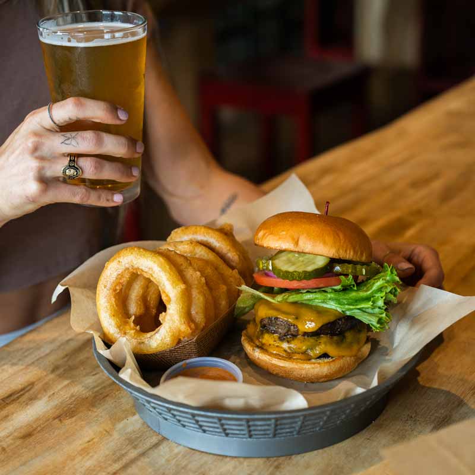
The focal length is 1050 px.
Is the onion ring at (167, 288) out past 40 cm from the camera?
yes
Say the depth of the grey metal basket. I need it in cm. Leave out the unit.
75.8
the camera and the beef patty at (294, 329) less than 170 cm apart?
yes
